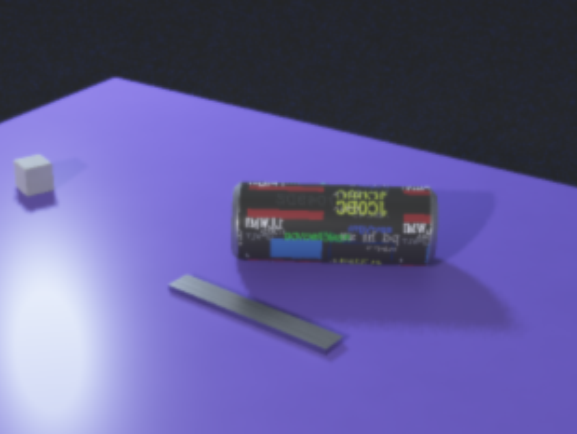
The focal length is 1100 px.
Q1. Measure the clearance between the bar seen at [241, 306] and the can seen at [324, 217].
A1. approximately 31 mm

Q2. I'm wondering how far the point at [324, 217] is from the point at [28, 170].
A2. approximately 249 mm

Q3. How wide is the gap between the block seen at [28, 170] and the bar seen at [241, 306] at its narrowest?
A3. approximately 180 mm

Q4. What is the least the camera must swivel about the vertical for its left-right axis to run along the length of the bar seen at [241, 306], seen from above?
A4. approximately 36 deg

